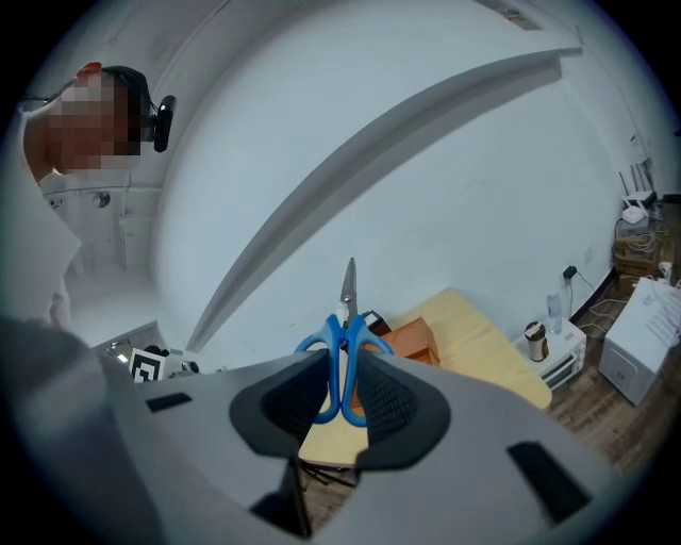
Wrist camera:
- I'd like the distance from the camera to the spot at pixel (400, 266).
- 73.7 centimeters
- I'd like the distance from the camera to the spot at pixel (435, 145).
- 56.4 centimeters
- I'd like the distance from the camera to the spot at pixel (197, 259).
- 105.0 centimeters
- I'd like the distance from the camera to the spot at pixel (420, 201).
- 64.7 centimeters
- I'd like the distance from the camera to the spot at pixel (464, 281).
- 65.1 centimeters
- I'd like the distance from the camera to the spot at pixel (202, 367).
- 201.2 centimeters
